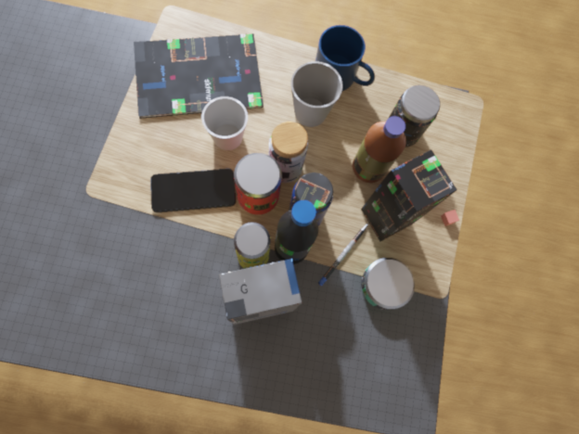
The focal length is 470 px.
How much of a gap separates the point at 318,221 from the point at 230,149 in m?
0.218

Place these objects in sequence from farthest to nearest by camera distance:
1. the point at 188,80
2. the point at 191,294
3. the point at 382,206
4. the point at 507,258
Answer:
the point at 507,258 → the point at 188,80 → the point at 191,294 → the point at 382,206

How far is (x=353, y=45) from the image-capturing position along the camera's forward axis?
86.4 cm

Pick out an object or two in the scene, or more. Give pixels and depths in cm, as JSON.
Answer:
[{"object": "can", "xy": [388, 284], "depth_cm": 76.8}, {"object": "jar", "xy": [289, 149], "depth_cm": 71.6}, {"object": "cup", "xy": [225, 121], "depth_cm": 85.0}]

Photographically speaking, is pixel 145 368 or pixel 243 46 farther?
pixel 243 46

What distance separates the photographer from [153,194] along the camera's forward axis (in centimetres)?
81.0

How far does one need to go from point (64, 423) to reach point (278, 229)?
1.244 meters

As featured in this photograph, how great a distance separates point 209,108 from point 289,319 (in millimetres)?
380

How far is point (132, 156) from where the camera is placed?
83.4 cm

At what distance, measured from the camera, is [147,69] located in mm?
870

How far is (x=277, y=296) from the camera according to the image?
24.16 inches

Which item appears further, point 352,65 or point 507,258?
point 507,258

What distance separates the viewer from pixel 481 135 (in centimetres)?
184.1

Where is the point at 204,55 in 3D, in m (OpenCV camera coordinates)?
(-0.160, -0.306, 0.885)

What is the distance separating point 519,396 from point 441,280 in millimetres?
1069

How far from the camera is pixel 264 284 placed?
617 millimetres

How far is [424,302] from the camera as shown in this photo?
0.801m

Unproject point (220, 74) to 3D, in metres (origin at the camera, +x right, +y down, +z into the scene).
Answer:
(-0.129, -0.266, 0.877)
